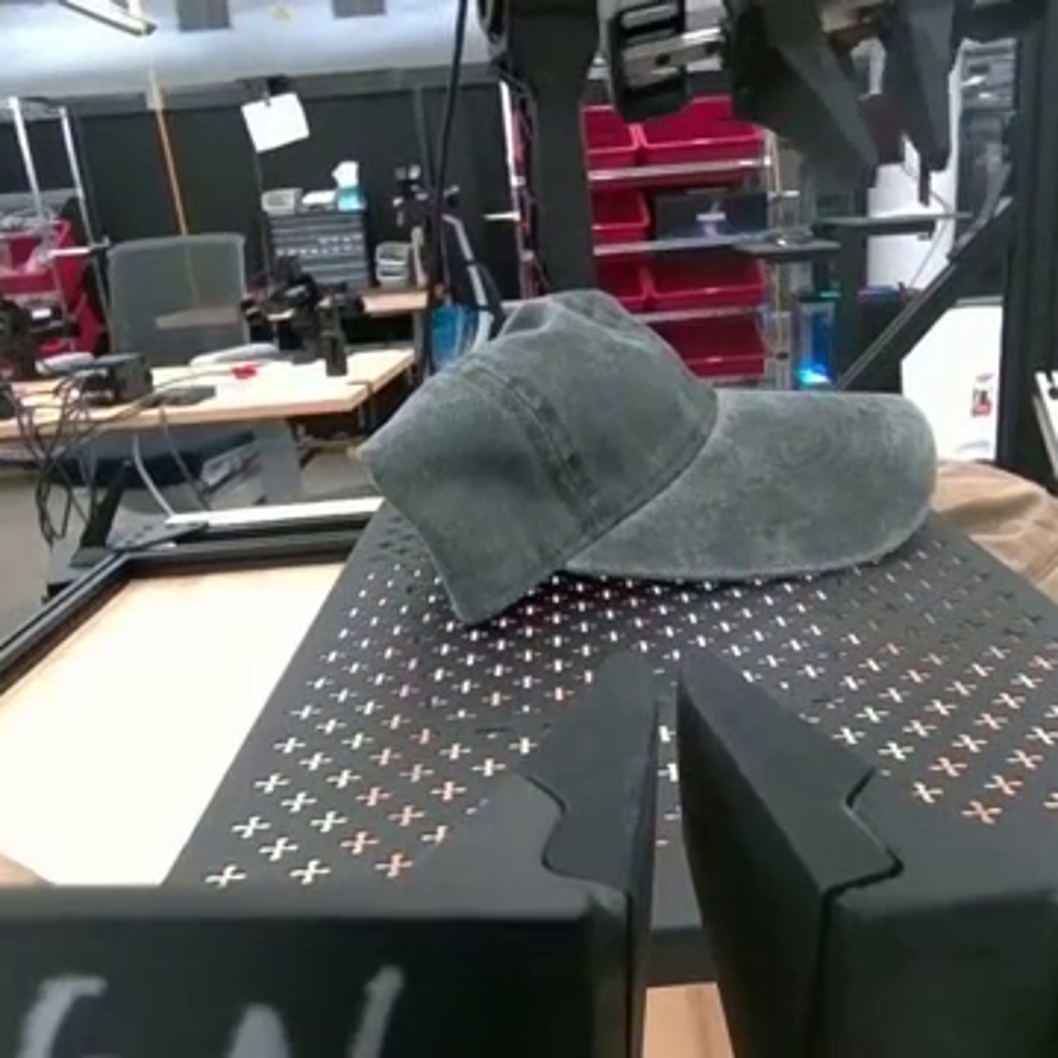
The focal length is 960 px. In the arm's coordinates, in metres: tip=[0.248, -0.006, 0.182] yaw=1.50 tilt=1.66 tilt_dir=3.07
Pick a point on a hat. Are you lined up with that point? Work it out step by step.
Hat: at (774, 489)
Spot straight below the gripper: below the picture
Error right in the picture ≈ 0.050 m
Error up in the picture ≈ 0.211 m
Picture right, in the arm's axes = (cos(yaw), sin(yaw)) = (cos(1.50), sin(1.50)) = (0.071, 0.997)
Picture up, in the arm's axes = (-sin(yaw), cos(yaw)) = (-0.997, 0.071)
Move = error right · picture right + error up · picture up = 0.050 · (0.071, 0.997) + 0.211 · (-0.997, 0.071) = (-0.207, 0.065) m
Target = tip + move = (0.248, -0.006) + (-0.207, 0.065) = (0.041, 0.059) m
Distance to move = √((-0.207)² + 0.065²) = 0.217 m
Lined up (within 0.02 m)? 0.217 ≥ 0.02, so no
